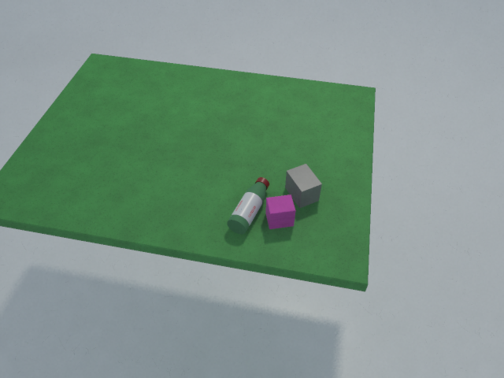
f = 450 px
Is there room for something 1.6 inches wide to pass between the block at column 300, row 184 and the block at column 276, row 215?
no

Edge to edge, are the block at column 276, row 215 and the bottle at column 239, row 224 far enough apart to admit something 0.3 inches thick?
yes

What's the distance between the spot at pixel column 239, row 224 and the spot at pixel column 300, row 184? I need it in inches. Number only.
6.2

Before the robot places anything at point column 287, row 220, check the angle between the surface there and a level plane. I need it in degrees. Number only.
90

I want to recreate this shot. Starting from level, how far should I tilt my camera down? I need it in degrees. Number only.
49

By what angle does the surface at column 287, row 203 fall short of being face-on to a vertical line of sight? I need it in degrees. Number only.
0

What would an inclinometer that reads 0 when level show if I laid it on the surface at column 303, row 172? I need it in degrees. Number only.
0

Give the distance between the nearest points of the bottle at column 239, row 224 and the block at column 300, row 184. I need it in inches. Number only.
1.5

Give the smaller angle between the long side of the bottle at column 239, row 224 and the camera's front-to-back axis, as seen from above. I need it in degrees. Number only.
25

